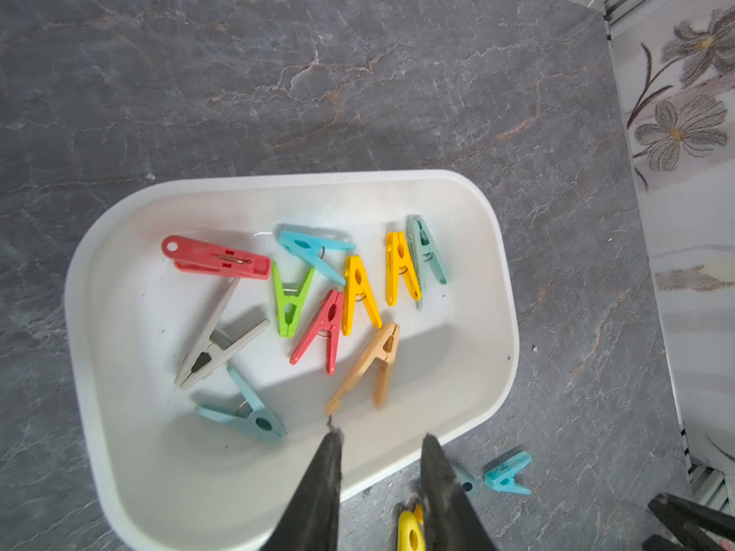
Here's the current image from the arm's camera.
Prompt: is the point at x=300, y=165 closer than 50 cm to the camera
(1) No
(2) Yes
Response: 2

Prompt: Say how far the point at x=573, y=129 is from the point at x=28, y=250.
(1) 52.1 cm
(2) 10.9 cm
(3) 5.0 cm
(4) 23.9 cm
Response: 1

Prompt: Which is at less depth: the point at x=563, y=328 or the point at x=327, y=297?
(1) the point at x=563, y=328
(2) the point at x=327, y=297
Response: 2

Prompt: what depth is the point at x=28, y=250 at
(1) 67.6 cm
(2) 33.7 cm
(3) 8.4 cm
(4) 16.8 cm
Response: 4

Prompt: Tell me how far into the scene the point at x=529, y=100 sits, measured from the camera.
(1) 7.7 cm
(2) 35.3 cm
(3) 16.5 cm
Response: 2

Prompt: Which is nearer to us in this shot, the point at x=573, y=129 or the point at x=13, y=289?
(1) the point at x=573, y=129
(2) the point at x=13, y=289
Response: 2

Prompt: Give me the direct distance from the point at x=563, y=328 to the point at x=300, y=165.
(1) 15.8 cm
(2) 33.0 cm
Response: 2

